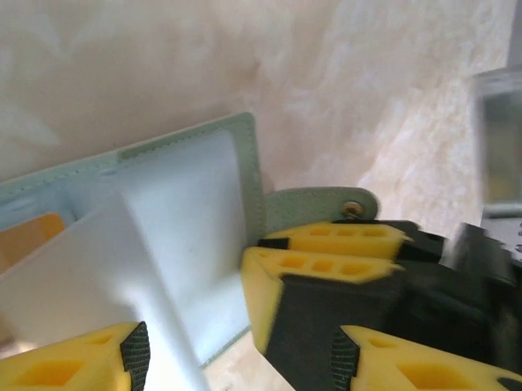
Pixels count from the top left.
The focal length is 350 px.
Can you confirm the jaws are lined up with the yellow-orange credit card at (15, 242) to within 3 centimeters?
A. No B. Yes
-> A.
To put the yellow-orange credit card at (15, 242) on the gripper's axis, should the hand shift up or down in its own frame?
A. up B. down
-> A.
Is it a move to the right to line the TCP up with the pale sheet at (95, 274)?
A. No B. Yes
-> A.
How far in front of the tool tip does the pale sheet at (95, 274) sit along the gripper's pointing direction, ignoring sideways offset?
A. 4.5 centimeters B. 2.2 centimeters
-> B.
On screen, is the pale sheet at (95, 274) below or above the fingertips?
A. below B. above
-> B.
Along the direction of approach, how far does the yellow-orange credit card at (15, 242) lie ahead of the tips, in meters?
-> 0.013 meters.
